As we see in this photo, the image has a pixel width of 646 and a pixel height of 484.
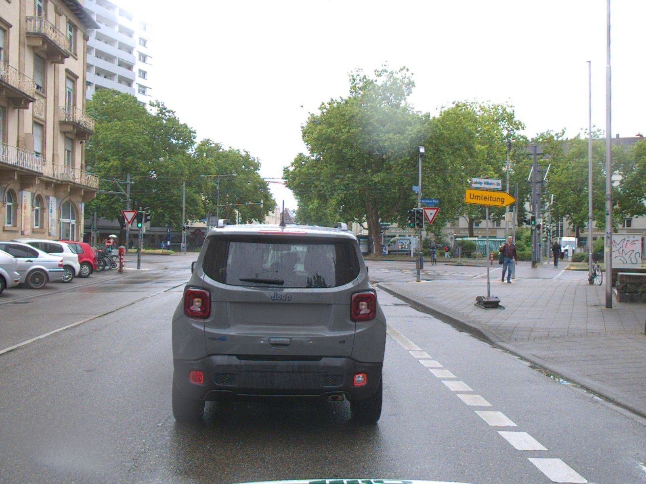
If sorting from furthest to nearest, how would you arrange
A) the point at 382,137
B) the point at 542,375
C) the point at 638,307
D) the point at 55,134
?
1. the point at 382,137
2. the point at 55,134
3. the point at 638,307
4. the point at 542,375

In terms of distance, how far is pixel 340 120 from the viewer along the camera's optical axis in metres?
72.9

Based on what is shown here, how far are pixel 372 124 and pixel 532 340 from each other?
61119mm

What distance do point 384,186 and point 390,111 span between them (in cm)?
810

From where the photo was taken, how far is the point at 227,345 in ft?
15.9

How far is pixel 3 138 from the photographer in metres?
32.5

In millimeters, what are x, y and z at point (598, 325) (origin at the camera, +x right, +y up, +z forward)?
(4981, -1436, 11761)

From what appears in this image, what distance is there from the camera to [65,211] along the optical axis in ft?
136

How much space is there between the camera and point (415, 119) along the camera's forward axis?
69.8 meters

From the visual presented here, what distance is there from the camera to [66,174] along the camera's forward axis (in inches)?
1527

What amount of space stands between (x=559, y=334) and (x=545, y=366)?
7.99 feet

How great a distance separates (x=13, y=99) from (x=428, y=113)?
151ft

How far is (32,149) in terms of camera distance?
34.6 m

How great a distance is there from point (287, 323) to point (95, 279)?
23.6m

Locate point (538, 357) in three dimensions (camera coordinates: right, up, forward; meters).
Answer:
(3.06, -1.57, 9.27)

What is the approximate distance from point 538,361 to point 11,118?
3139 centimetres

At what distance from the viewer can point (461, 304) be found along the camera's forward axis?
53.1 feet

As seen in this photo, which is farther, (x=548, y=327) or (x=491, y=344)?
(x=548, y=327)

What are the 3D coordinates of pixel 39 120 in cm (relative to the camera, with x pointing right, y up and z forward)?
(-1587, 650, 3659)

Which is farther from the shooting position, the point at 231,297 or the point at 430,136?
the point at 430,136

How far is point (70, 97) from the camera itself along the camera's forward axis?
42424 mm

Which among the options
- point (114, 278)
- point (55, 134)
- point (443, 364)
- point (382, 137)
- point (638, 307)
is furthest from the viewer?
point (382, 137)

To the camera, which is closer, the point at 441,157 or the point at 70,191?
the point at 70,191
